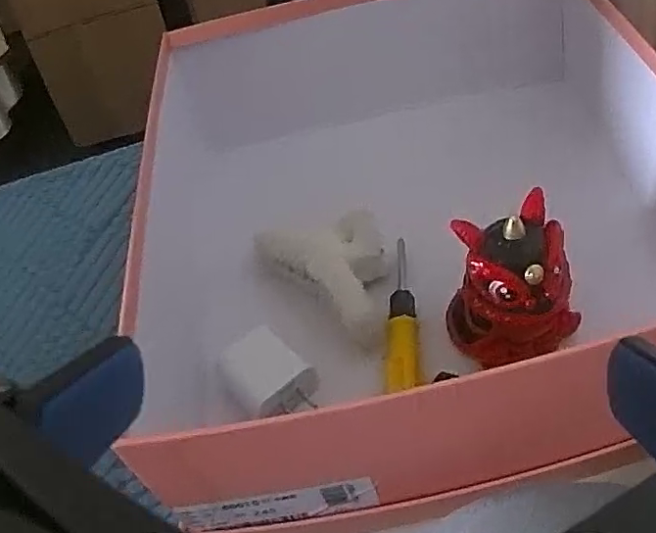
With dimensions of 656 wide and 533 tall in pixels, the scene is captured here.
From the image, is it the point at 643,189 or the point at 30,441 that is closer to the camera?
the point at 30,441

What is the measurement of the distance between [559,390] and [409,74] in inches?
13.31

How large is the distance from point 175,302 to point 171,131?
0.404 feet

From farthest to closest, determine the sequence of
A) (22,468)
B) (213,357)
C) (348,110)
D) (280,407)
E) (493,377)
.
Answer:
(348,110) > (213,357) > (280,407) > (493,377) > (22,468)

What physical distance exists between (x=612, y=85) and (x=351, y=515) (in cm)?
32.0

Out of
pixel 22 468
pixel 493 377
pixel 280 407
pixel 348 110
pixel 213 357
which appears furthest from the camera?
pixel 348 110

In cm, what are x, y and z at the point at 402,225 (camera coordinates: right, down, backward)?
(5.0, -2.7, -48.6)

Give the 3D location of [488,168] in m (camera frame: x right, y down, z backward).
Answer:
(0.114, -0.070, -0.507)

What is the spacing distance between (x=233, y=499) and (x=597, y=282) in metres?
0.251

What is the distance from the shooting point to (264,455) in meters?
0.279

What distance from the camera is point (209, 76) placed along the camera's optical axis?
51.8 centimetres

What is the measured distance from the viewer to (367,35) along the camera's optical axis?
1.687 ft

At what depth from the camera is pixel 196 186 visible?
511 millimetres

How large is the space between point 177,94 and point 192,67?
0.032 metres

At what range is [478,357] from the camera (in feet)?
1.293

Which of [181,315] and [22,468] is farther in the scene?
[181,315]

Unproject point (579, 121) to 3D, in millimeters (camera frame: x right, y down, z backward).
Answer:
(189, -107, -516)

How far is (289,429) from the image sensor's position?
0.267 metres

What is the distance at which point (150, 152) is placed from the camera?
40.5 cm

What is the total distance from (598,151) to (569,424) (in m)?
0.269

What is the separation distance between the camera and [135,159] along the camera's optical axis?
58.7 centimetres

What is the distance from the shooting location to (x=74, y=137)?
1.241 meters

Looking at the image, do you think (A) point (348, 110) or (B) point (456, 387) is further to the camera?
(A) point (348, 110)
